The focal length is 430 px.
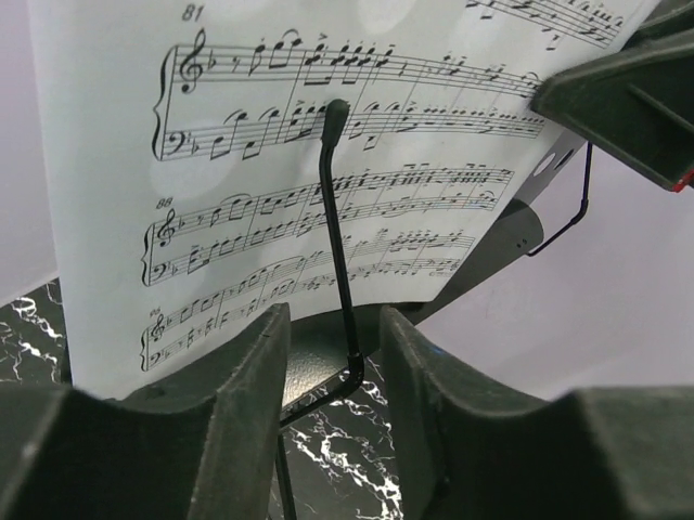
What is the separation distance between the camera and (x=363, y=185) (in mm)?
158

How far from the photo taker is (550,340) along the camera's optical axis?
2.303 feet

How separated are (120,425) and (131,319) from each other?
93 millimetres

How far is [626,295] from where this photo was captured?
604mm

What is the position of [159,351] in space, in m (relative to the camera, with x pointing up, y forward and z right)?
(-0.030, 0.143, -0.060)

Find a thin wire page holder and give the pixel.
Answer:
(338, 239)

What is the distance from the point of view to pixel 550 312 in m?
0.674

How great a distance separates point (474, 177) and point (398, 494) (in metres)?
0.595

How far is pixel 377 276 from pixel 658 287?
56.0 cm

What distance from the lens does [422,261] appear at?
22.4 centimetres

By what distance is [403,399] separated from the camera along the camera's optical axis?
9.8 centimetres

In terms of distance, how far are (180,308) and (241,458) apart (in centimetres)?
7.3

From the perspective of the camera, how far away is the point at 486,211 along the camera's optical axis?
0.216 metres

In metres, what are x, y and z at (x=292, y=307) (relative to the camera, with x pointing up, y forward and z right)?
(-0.019, 0.187, -0.021)

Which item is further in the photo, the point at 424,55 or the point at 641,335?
the point at 641,335

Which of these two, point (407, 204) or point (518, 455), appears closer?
point (518, 455)

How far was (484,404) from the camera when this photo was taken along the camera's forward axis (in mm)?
66

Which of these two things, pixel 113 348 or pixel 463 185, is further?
pixel 463 185
